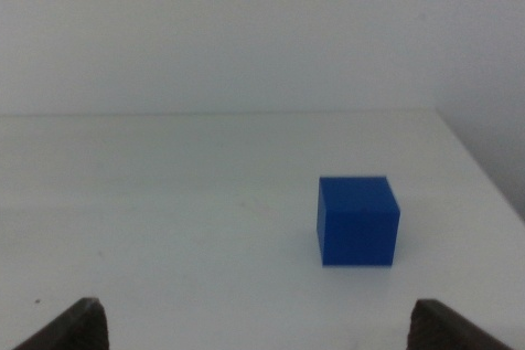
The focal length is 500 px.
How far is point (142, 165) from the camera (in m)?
0.520
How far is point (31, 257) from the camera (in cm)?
39.8
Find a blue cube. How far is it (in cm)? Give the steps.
Pixel: (359, 209)
Edges: (358, 177), (358, 264)
Size in pixels = 264 − 177 = 87 px
Actual size ≈ 6.6 cm
Distance from the camera = focal length × actual size / size in pixels = 500 × 6.6 / 87 = 37.9 cm
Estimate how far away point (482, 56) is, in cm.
58.7
